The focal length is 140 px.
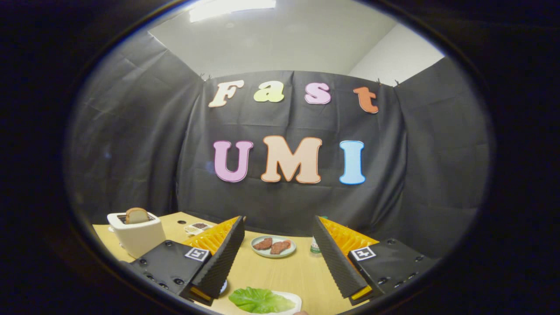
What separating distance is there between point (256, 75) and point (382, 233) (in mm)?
1813

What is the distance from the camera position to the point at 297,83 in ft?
3.356

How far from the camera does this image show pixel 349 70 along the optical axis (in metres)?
1.834

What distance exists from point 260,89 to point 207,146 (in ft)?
2.239

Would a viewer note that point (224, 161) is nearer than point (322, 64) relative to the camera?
Yes

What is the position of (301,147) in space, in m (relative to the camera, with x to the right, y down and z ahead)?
(0.110, -0.112, 0.898)

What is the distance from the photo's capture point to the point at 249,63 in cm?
176.5

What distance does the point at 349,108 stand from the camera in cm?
92.1

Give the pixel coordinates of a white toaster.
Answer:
(136,236)

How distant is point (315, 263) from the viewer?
16.90 inches

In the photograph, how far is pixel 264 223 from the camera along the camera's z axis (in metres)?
0.847

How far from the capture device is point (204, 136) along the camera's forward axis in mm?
994

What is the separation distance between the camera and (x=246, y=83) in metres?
1.076

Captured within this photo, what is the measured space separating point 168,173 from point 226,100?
0.837m

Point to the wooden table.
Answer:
(280,273)

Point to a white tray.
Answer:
(293, 299)

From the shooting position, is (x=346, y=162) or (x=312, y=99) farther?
(x=312, y=99)

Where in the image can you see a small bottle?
(315, 246)

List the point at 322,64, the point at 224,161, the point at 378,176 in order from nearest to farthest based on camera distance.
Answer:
the point at 378,176, the point at 224,161, the point at 322,64

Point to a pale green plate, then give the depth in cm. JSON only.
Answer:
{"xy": [274, 246], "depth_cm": 54.5}

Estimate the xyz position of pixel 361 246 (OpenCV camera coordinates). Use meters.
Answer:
(0.056, 0.070, 0.076)

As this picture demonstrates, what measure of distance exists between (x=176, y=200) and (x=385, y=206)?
1.516m
